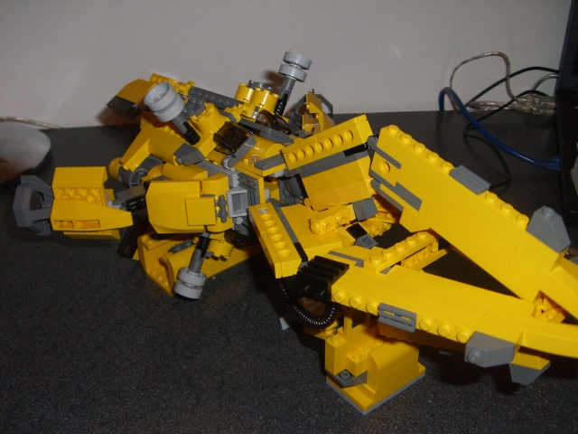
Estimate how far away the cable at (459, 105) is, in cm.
67.6
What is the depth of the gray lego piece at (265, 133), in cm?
38.0
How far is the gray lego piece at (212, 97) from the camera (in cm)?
42.5
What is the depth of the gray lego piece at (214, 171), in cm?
37.5
